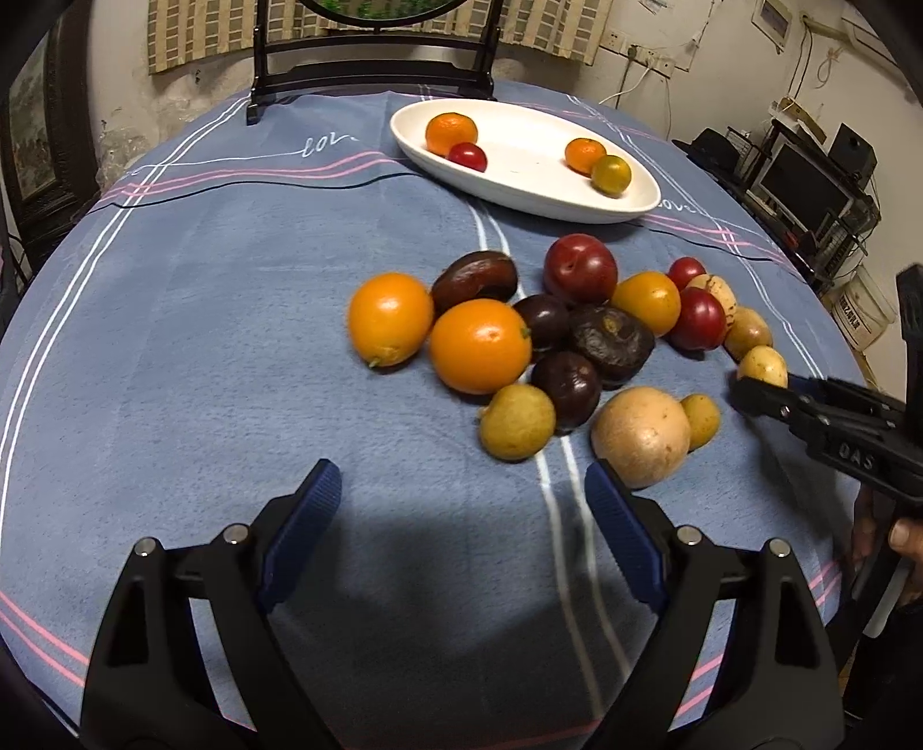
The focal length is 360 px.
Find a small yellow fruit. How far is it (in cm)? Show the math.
Location: (518, 421)
Edges: (491, 456), (543, 391)
Apparent span = √((543 - 491)² + (456 - 391)²) = 83 px
Real span ≈ 3.0 cm
Distance = focal length × real span / apparent span = 360 × 3.0 / 83 = 13.0 cm
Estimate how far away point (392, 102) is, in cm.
38.0
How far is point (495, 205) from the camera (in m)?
0.239
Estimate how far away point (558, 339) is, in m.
0.151
